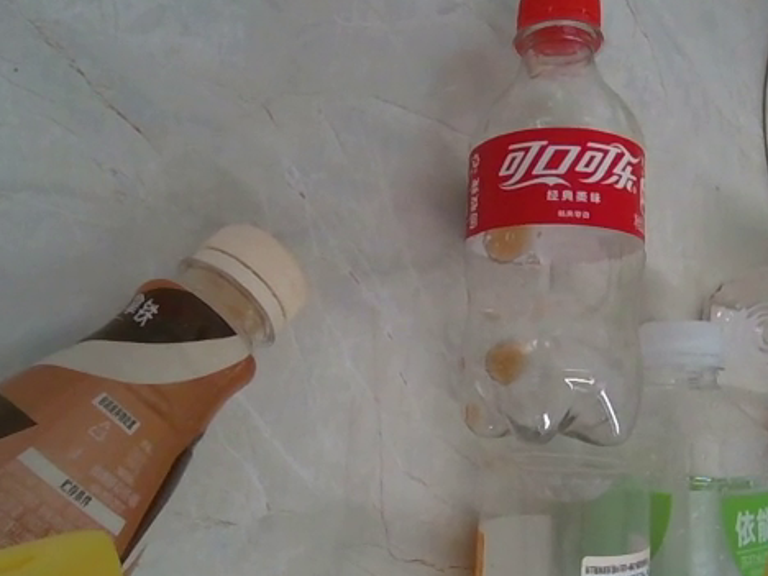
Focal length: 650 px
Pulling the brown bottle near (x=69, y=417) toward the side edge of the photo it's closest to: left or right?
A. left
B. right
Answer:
A
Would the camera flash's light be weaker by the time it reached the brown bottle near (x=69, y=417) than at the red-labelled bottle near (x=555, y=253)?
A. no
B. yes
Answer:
A
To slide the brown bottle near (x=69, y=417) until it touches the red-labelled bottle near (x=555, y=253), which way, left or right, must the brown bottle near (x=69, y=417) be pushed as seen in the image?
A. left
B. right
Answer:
B
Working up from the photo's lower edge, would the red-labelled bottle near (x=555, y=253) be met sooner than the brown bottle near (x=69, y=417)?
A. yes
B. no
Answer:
B
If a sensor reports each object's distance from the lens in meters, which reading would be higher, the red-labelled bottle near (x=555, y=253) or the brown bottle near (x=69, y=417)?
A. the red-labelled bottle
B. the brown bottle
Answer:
A
